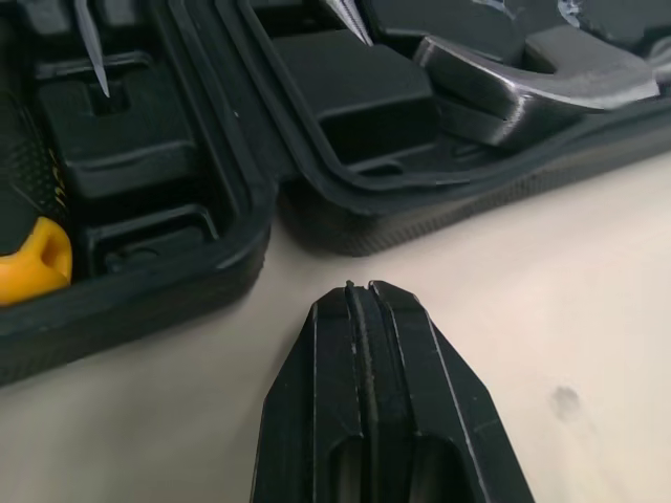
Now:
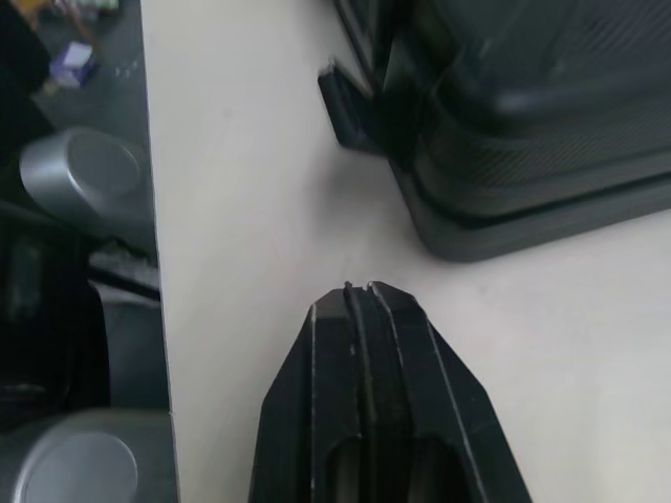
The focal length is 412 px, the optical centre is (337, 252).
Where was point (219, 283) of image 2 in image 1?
out of view
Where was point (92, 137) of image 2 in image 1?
out of view
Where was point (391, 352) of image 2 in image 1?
on the gripper
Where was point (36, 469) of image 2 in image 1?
out of view
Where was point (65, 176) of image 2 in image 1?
out of view
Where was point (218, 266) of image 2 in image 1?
out of view
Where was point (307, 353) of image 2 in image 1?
on the gripper
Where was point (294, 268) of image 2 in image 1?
out of view
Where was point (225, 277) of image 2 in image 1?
out of view
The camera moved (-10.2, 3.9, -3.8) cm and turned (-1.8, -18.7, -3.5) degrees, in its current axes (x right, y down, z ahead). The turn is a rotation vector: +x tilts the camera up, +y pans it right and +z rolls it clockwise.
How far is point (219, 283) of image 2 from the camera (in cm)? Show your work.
Match in image 1: out of view, so can't triangulate
Depth ≈ 13.0 cm
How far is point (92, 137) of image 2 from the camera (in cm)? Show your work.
Match in image 1: out of view, so can't triangulate
Depth ≈ 34.1 cm
